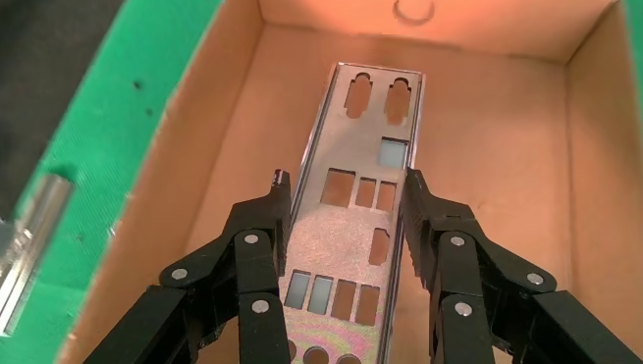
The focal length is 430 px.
Which one is deeper in the image, the box floor located at (500, 136) or point (179, 343)? Tell me briefly.
The box floor located at (500, 136), it's more distant.
How far is point (384, 176) from where the picture was taken? A rough figure will do. Tell me briefly.
The camera is 179 millimeters from point (384, 176).
Does the gap between the lens and point (472, 153) exceed 100 millimeters? Yes or no?
Yes
Distance of point (160, 200) from the lens? A rough figure will do. Tell me briefly.
Looks like 201 millimeters.
need distance point (179, 343) to the box floor located at (500, 136)
A rough figure will do. Tell me briefly.
Just about 220 millimeters.
Please determine whether point (332, 111) is closer to the camera than point (454, 188). Yes or no?
Yes
Work out how far point (327, 52) is from the camera's viewpoint. A rough figure will do. Tell me briefly.
Close to 285 millimeters.
